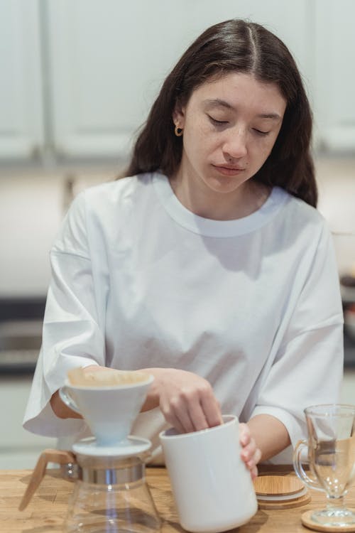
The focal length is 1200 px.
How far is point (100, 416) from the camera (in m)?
1.39
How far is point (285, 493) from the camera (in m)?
1.62
